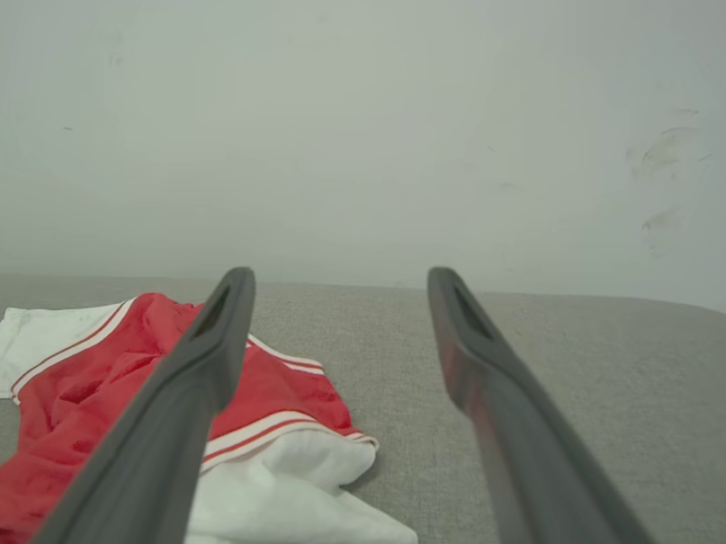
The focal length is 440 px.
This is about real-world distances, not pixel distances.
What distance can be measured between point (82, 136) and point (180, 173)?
16.2 centimetres

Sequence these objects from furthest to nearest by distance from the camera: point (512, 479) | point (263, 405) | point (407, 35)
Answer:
1. point (407, 35)
2. point (263, 405)
3. point (512, 479)

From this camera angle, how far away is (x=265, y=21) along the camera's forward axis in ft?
1.78

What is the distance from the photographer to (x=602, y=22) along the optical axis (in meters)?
0.51

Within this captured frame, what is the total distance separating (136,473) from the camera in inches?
2.43

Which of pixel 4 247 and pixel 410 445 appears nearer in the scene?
pixel 410 445

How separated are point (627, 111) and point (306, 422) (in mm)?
557

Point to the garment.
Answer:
(78, 405)

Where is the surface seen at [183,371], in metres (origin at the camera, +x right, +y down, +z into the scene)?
(-0.033, 0.018, 0.078)

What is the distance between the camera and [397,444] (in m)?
0.28

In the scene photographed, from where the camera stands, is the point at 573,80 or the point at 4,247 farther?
the point at 4,247

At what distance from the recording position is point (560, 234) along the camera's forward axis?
630mm

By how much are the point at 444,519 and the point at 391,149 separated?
0.47 metres

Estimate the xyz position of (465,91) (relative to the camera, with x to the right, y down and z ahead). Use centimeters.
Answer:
(13.1, -23.3, 56.1)

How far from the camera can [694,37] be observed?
509 millimetres

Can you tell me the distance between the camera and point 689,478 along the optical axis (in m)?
0.26

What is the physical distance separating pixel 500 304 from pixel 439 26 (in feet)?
1.14

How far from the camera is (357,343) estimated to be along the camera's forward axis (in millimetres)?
371
